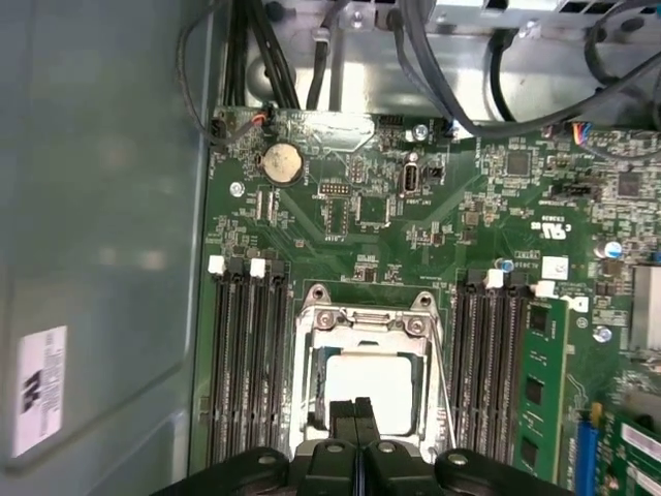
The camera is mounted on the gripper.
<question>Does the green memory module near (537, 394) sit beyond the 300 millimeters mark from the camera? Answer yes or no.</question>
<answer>No</answer>
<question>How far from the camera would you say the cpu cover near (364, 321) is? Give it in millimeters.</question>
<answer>Roughly 208 millimeters</answer>
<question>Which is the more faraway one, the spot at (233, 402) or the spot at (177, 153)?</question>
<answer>The spot at (233, 402)</answer>
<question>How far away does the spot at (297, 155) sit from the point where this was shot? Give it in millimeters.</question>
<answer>Roughly 210 millimeters</answer>
